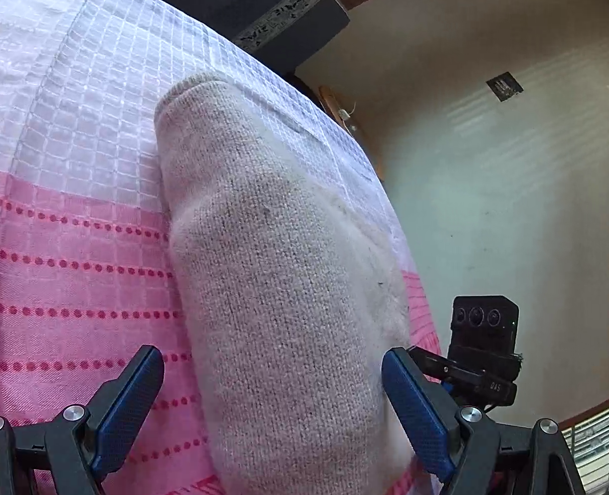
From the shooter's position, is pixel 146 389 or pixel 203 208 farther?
pixel 203 208

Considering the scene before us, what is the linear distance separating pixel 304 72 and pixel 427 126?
75.4cm

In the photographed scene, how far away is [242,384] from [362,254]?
0.14m

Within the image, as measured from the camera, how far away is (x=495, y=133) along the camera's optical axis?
54.91 inches

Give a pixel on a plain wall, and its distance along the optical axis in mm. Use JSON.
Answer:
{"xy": [521, 175], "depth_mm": 1316}

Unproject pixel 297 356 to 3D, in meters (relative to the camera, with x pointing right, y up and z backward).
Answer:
(-0.002, -0.036, -0.097)

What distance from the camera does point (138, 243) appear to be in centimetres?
12.9

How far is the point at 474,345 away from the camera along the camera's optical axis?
0.29m

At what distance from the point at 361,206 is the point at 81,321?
45.2cm

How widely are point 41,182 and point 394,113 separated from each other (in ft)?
6.26

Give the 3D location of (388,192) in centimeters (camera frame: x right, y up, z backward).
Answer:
(47.8, 30.9, -168.6)

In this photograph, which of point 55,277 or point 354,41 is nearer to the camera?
point 55,277

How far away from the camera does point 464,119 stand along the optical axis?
4.873ft

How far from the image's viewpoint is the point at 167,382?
0.373 feet

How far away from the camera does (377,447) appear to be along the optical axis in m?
0.10

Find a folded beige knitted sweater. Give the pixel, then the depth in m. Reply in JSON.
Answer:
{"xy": [284, 286], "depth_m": 0.104}

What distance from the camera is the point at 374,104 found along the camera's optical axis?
175.8cm

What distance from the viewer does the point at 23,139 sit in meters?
0.09

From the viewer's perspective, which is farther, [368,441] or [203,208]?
[203,208]
